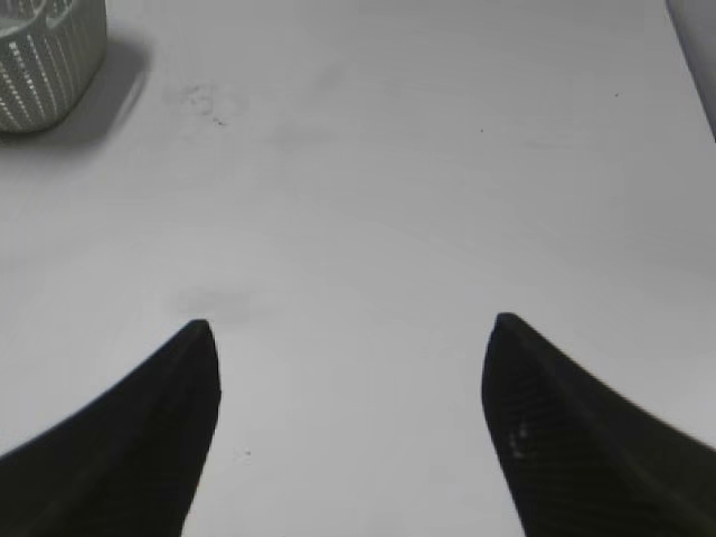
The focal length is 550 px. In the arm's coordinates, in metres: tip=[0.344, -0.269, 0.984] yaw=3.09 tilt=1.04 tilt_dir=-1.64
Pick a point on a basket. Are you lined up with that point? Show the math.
Basket: at (45, 57)
Going straight down, the gripper lands at: (342, 514)
Gap right in the image ≈ -0.192 m
Gap up in the image ≈ 0.260 m
Image right, in the arm's axes = (cos(yaw), sin(yaw)) = (cos(3.09), sin(3.09)) = (-0.999, 0.052)
Image up, in the arm's axes = (-sin(yaw), cos(yaw)) = (-0.052, -0.999)
Move = gap right × image right + gap up × image up = -0.192 × (-0.999, 0.052) + 0.260 × (-0.052, -0.999) = (0.178, -0.270) m
Goal = tip + move = (0.344, -0.269) + (0.178, -0.270) = (0.522, -0.539) m
Length of the move = √(0.178² + (-0.270)²) = 0.323 m
Lined up (within 0.02 m)? 0.323 ≥ 0.02, so no
